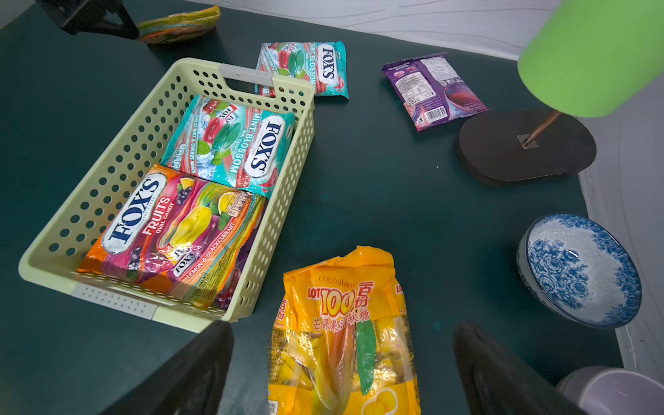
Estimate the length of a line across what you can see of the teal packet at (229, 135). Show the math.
Actual size ≈ 12.2 cm
Edge pixels: (216, 182), (239, 104)
Apparent size = √((239 - 216)² + (182 - 104)²) = 81 px
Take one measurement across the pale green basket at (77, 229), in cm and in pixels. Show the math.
Actual size ≈ 31.0 cm
Edge pixels: (127, 312), (213, 62)
Apparent size = √((213 - 127)² + (312 - 62)²) = 264 px
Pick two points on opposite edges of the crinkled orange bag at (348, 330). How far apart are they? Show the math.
Actual size ≈ 13.9 cm
Edge pixels: (273, 330), (408, 330)
Apparent size = 408 - 273 = 135 px
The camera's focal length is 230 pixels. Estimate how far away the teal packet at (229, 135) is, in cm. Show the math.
Depth = focal length · actual size / apparent size = 230 · 12.2 / 81 = 34.6 cm
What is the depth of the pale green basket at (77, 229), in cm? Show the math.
Depth = focal length · actual size / apparent size = 230 · 31.0 / 264 = 27.0 cm
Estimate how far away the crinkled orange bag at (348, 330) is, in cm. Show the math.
Depth = focal length · actual size / apparent size = 230 · 13.9 / 135 = 23.7 cm
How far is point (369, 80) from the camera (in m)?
0.463
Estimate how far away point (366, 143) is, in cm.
39.7
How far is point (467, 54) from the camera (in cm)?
50.7
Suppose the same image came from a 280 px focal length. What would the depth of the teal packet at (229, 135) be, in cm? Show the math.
Depth = focal length · actual size / apparent size = 280 · 12.2 / 81 = 42.2 cm
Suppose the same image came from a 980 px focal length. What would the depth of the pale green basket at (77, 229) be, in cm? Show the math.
Depth = focal length · actual size / apparent size = 980 · 31.0 / 264 = 115.1 cm
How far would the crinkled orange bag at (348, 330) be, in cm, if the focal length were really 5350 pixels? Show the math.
Depth = focal length · actual size / apparent size = 5350 · 13.9 / 135 = 550.9 cm
